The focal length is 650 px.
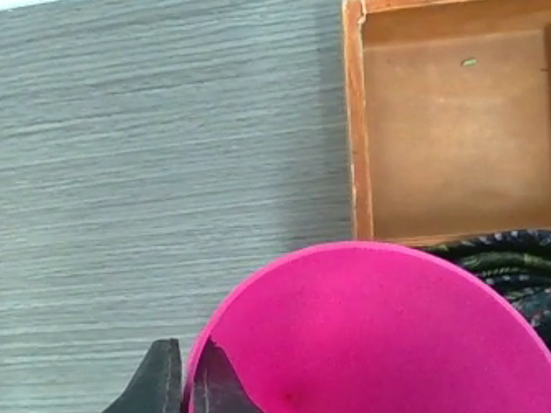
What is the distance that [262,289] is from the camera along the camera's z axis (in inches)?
5.83

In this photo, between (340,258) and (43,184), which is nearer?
(340,258)

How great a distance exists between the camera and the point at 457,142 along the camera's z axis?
282 millimetres

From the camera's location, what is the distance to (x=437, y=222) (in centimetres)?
28.1

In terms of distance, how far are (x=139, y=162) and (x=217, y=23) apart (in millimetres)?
71

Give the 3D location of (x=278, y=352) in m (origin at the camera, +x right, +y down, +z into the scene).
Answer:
(0.001, 0.037, 0.161)

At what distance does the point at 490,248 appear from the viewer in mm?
228

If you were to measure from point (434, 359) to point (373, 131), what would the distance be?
147 millimetres

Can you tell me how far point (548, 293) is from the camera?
21.2 cm

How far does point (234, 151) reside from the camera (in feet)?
0.963

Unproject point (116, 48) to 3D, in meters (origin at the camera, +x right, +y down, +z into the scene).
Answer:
(-0.074, -0.072, 0.302)

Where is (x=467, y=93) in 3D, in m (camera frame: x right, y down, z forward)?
(0.078, -0.046, 0.283)

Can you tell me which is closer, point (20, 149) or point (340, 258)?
point (340, 258)

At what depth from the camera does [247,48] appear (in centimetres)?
29.6

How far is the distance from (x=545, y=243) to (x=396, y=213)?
0.240 feet

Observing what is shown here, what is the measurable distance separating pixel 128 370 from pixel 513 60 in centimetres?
21.2

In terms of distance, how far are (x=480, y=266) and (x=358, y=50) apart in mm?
87

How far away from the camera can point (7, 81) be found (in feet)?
1.005

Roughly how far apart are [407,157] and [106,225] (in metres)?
0.137

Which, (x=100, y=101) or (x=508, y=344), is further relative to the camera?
(x=100, y=101)

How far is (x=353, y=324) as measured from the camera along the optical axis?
0.160 metres
